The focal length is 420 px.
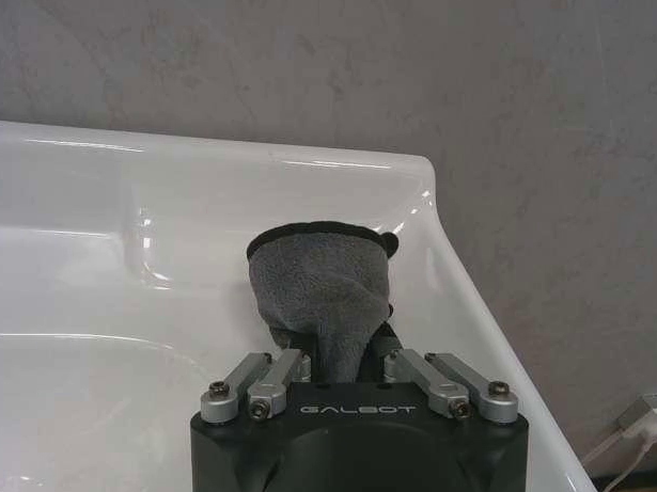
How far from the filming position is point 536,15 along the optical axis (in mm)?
290

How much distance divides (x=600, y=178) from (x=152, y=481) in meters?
0.434

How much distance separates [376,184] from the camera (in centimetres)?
31.0

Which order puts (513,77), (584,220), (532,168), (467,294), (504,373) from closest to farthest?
1. (504,373)
2. (467,294)
3. (513,77)
4. (532,168)
5. (584,220)

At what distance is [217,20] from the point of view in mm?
257

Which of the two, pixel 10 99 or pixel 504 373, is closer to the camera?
pixel 504 373

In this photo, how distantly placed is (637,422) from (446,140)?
70.6cm

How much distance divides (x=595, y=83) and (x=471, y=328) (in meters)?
0.239

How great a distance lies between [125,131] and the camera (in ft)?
0.926

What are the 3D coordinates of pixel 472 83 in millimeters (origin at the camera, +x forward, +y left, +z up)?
(313, -108, 122)

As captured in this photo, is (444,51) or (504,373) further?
(444,51)

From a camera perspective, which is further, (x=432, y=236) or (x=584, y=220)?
(x=584, y=220)

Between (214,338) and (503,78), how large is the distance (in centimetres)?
27.9

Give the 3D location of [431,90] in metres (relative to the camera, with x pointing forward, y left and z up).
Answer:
(0.310, -0.076, 0.116)

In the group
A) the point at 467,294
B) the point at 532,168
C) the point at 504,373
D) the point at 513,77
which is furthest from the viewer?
the point at 532,168

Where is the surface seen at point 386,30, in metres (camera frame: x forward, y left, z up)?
(0.278, -0.038, 0.144)

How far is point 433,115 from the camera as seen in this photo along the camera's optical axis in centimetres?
32.4

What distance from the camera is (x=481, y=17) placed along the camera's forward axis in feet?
0.933

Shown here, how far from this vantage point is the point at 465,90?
1.035 ft

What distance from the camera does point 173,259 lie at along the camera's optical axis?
0.912 ft

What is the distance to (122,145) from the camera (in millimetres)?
273

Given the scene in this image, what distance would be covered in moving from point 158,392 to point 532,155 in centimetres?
34.4

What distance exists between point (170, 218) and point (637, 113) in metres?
0.389
